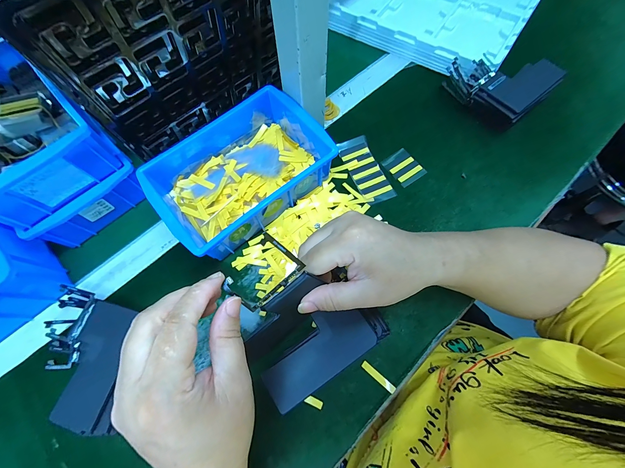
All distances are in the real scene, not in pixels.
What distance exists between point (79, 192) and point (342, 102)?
0.366m

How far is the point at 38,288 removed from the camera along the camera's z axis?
0.293 metres

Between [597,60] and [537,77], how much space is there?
18.0cm

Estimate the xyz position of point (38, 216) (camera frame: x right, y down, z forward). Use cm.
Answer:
(-29.2, -1.8, 28.0)

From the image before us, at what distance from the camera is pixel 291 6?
227 millimetres

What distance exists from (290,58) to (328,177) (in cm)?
14.2

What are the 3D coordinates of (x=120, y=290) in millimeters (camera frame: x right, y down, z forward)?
(-230, 67, 314)

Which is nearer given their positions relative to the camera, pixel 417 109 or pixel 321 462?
pixel 321 462

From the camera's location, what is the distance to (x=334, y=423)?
26.1 centimetres

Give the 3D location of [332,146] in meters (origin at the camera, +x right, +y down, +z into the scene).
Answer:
(0.023, -0.100, 0.302)

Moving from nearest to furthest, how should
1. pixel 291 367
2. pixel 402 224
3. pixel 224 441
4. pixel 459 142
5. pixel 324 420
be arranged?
pixel 224 441 < pixel 291 367 < pixel 324 420 < pixel 402 224 < pixel 459 142

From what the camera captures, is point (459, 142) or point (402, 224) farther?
point (459, 142)

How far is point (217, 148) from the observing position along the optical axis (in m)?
0.350

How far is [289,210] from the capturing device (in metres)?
0.336

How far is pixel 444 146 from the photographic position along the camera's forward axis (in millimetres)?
376

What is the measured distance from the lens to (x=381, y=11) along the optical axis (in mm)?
449

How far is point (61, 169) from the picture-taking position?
0.863ft

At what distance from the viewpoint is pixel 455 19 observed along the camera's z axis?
17.26 inches

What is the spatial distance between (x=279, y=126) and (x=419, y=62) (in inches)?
10.41

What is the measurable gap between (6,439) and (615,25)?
105.1 centimetres

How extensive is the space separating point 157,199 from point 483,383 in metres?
0.355

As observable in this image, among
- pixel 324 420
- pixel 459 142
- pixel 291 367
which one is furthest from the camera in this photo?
pixel 459 142

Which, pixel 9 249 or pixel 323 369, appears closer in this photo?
pixel 323 369
